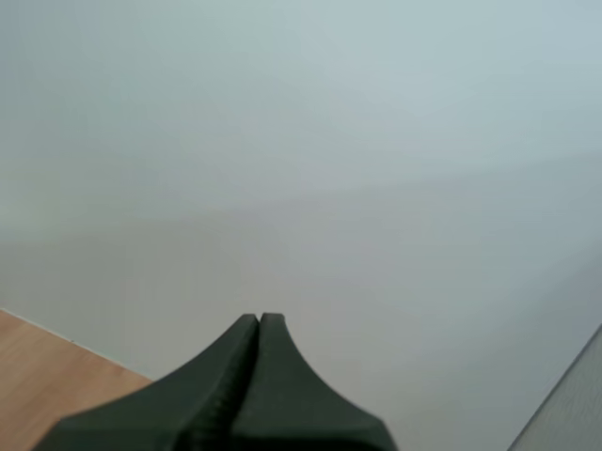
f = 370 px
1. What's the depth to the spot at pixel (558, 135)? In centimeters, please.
It's 41.9 cm away.
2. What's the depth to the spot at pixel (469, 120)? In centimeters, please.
It's 41.2 cm away.
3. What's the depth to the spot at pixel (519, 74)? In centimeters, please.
It's 40.4 cm away.
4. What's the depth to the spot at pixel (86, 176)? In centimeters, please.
It's 42.6 cm away.
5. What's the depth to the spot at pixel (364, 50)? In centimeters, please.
It's 39.3 cm away.
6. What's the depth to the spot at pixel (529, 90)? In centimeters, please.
It's 40.8 cm away.
